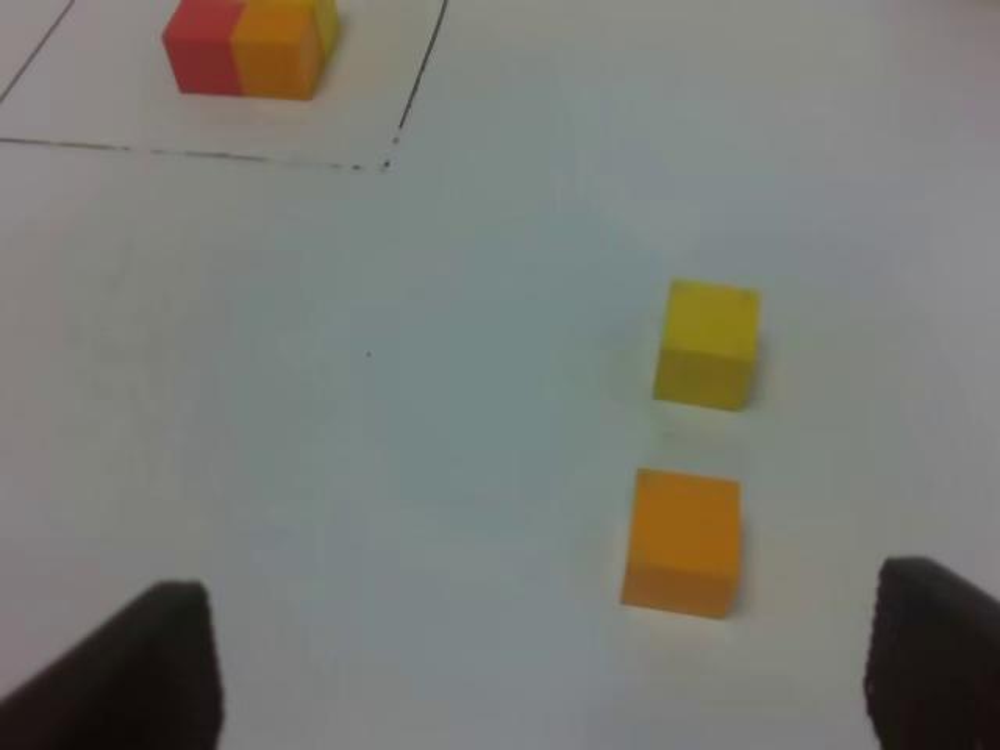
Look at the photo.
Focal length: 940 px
To move the orange block at pixel (682, 569) to the centre of the picture, should it be slid left or right?
Answer:
left
Suppose two copies of the yellow cube at pixel (710, 335) slid sideways at the same speed in opposite directions. Which way, left or right, is the one that exits the photo first going?
Answer:
right
